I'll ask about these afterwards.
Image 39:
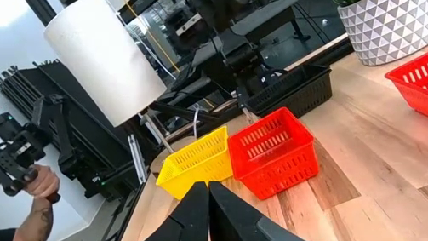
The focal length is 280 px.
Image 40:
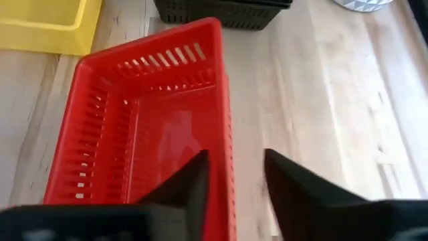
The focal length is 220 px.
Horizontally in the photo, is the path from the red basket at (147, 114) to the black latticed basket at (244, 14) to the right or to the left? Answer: right
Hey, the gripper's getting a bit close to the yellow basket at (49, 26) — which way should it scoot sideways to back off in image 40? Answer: right
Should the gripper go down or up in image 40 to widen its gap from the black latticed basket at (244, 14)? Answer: down
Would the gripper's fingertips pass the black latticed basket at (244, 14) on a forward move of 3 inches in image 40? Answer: no
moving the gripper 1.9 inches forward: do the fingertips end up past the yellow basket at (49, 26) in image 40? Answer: no
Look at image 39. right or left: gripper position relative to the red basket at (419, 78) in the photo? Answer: left
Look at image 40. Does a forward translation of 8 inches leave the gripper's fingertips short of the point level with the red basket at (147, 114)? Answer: no
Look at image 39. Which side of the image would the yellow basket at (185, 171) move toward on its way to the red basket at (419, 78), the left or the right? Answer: right
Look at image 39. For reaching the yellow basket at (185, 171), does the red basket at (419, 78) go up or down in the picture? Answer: down
